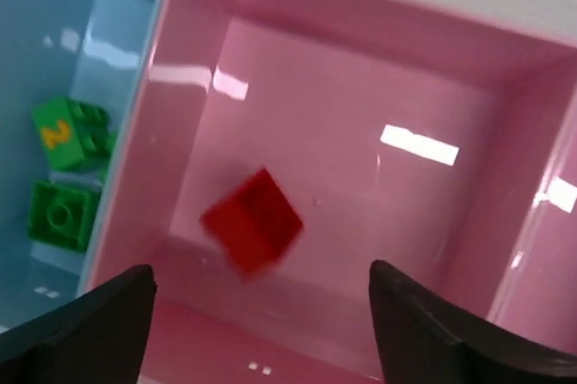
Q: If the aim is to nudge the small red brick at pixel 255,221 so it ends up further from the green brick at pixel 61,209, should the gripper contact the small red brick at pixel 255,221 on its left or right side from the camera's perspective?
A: left
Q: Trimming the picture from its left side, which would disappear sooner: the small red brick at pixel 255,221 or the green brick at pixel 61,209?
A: the green brick
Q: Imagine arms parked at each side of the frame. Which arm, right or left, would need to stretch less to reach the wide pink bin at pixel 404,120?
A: right
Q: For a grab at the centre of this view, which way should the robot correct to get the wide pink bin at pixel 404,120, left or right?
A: right
